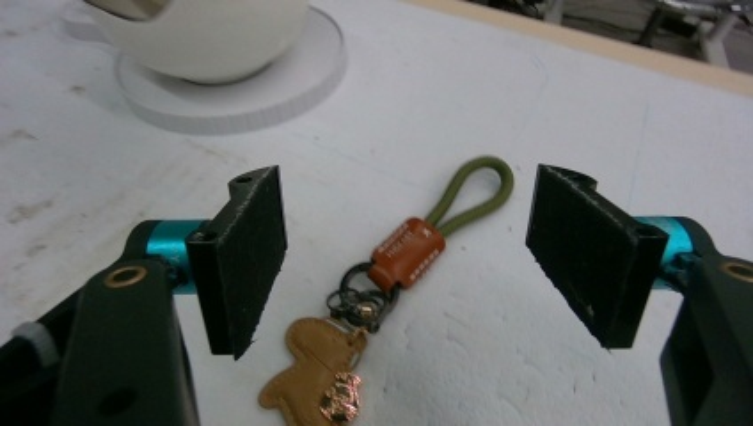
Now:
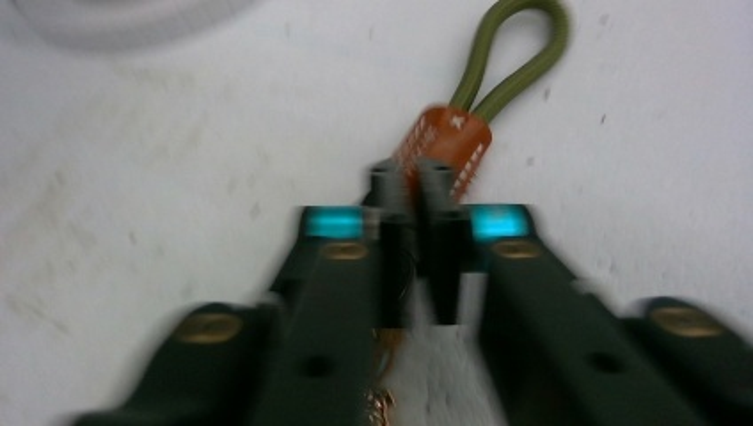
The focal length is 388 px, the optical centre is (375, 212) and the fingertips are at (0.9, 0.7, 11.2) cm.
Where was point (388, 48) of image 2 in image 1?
[385, 165]
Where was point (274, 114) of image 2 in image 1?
[302, 194]
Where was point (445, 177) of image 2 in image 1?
[410, 265]
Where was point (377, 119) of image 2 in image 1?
[373, 210]
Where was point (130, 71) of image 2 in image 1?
[201, 149]
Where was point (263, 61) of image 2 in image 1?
[297, 157]
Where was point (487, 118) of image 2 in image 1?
[445, 234]
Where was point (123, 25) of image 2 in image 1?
[203, 116]
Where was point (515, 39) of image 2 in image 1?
[476, 186]
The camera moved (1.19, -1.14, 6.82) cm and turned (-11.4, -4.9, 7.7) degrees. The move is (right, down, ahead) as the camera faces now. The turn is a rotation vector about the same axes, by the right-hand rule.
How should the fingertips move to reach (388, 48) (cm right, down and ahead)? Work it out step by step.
Match in image 1: (385, 165)
Lens distortion: small
Corrected for the turn = (385, 165) rotated by (11.4, 4.9, -7.7) degrees = (407, 80)
Parallax in y = 80 - 48 = 32 px
Pixels from centre = 80 - 212 = -132 px
Depth = (focal length * move down - pixels from centre * move ahead) / parallax = (388 * (-1.14) - (-132) * 6.82) / 32 = (-442.32 - (-900.24)) / 32 = 457.92 / 32 = 14.3 cm
Right of the camera = (x - centre x) * depth / focal length = (388 - 375) * 14.3 / 388 = 0.5 cm
Down from the camera = (y - centre y) * depth / focal length = (48 - 212) * 14.3 / 388 = -6.0 cm
Offset = (right, down, depth) - fingertips = (0.5, -6.0, 14.3) - (0.9, 0.7, 11.2) = (-0.4, -6.7, 3.1) cm
Between the fingers? no
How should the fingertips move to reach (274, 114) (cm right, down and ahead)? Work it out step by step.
Match in image 1: (302, 194)
Lens distortion: small
Corrected for the turn = (302, 194) rotated by (11.4, 4.9, -7.7) degrees = (327, 124)
Parallax in x = 327 - 274 = 53 px
Pixels from centre = 327 - 375 = -48 px
Depth = (focal length * move right - pixels from centre * move ahead) / parallax = (388 * 1.19 - (-48) * 6.82) / 53 = (461.72 - (-327.36)) / 53 = 789.08 / 53 = 14.9 cm
Right of the camera = (x - centre x) * depth / focal length = (274 - 375) * 14.9 / 388 = -3.9 cm
Down from the camera = (y - centre y) * depth / focal length = (114 - 212) * 14.9 / 388 = -3.8 cm
Offset = (right, down, depth) - fingertips = (-3.9, -3.8, 14.9) - (0.9, 0.7, 11.2) = (-4.8, -4.5, 3.7) cm
Between the fingers? no
